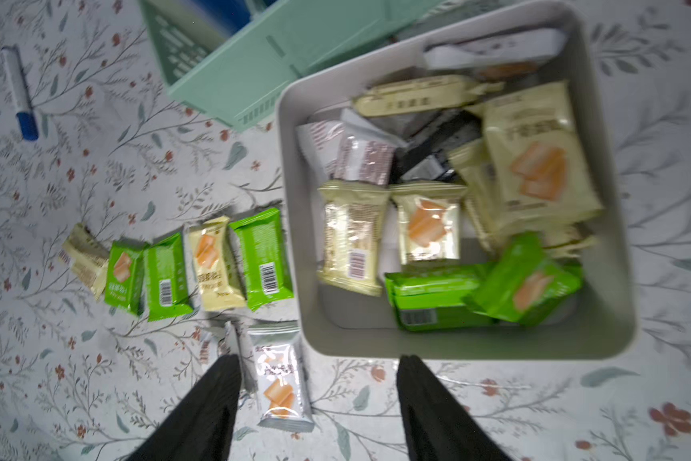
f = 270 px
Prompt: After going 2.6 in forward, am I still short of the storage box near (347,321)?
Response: yes

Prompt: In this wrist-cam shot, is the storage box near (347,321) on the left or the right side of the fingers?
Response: right

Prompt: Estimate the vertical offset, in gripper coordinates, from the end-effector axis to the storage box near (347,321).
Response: down 3.7 in

